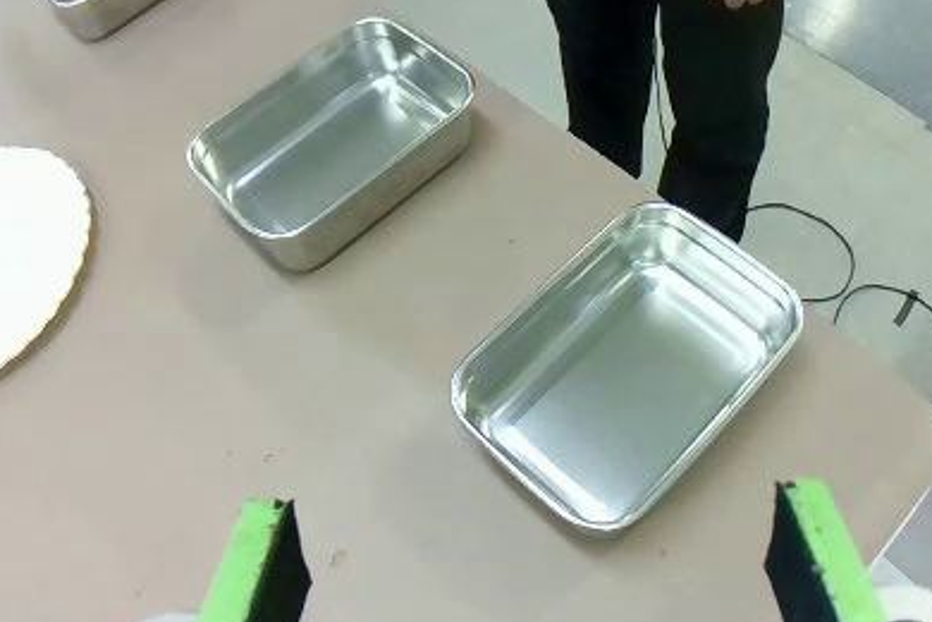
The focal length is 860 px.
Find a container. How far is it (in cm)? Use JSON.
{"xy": [364, 118], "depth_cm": 63.8}
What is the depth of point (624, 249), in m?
0.526
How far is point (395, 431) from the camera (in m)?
0.509
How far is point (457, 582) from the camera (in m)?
0.458
